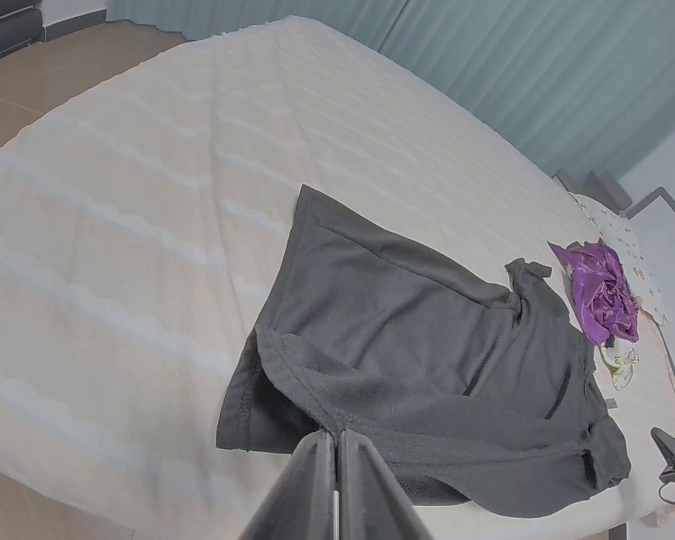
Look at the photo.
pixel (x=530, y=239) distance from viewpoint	61.4 centimetres
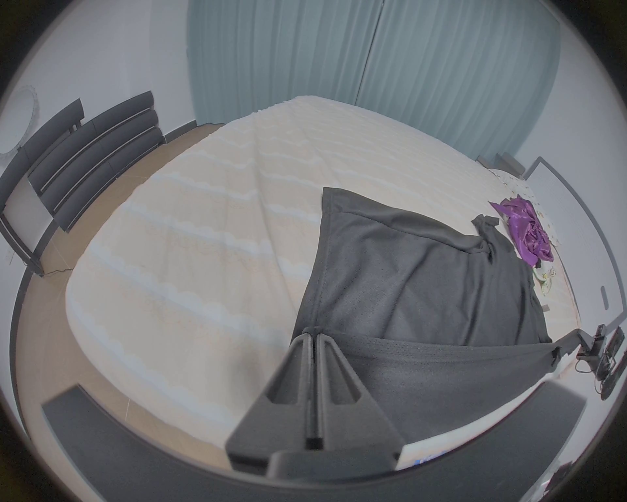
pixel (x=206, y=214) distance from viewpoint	19.1 centimetres
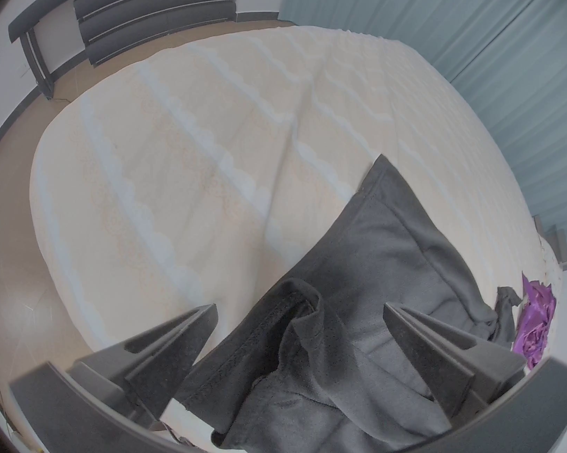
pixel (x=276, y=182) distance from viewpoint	14.1 centimetres
